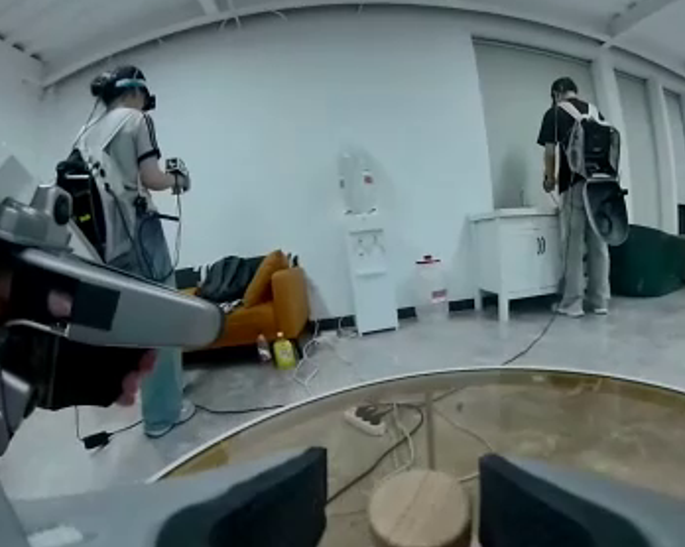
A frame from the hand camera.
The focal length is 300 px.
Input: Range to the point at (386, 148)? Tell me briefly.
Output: 2.30 m, roughly.
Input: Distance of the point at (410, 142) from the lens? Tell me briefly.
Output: About 2.29 m.
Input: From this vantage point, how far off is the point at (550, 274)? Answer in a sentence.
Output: The camera is 1.88 m from the point at (550, 274).
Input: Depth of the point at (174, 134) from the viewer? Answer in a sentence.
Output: I'd say 2.33 m.
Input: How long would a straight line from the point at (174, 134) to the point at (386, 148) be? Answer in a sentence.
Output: I'd say 1.76 m.
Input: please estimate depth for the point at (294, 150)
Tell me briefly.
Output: Depth: 2.31 m.
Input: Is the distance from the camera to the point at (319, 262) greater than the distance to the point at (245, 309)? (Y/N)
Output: Y
